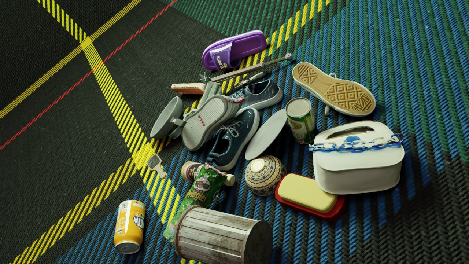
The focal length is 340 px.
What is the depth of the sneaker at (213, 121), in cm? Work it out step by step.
Edges: (186, 147), (241, 97)
Actual size parallel to the image plane ≈ 23.8 cm
Size in the image = √((241 - 186)² + (147 - 97)²) = 74 px
Distance = focal length · actual size / size in the image = 340 · 23.8 / 74 = 109.4 cm
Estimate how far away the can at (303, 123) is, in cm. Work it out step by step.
Edges: (296, 97), (307, 144)
Actual size parallel to the image plane ≈ 12.5 cm
Size in the image = √((307 - 296)² + (144 - 97)²) = 48 px
Distance = focal length · actual size / size in the image = 340 · 12.5 / 48 = 88.5 cm
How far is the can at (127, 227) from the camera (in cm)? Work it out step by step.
Edges: (134, 200), (126, 254)
Actual size parallel to the image plane ≈ 16.1 cm
Size in the image = √((134 - 126)² + (254 - 200)²) = 55 px
Distance = focal length · actual size / size in the image = 340 · 16.1 / 55 = 99.5 cm
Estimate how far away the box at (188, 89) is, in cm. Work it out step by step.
Edges: (170, 88), (205, 88)
Actual size parallel to the image plane ≈ 13.3 cm
Size in the image = 205 - 170 = 35 px
Distance = focal length · actual size / size in the image = 340 · 13.3 / 35 = 129.2 cm
